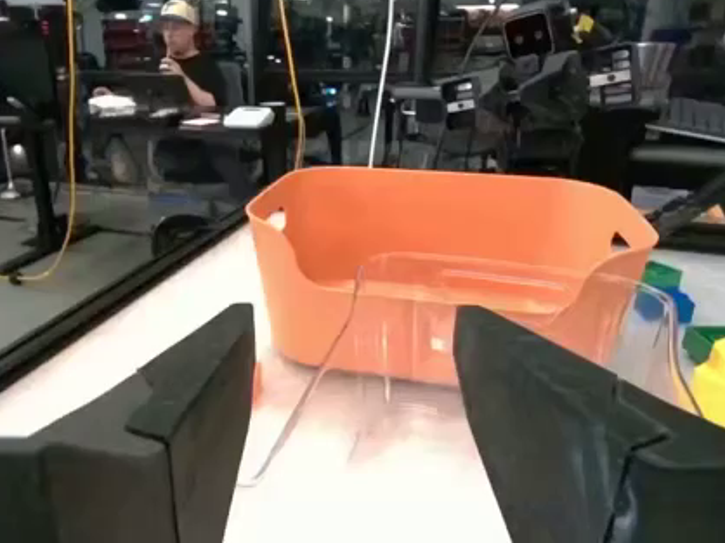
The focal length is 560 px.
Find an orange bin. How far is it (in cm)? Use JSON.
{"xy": [382, 233], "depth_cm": 55.0}
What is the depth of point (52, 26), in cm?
228.1
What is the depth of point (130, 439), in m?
0.06
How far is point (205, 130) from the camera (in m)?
2.23
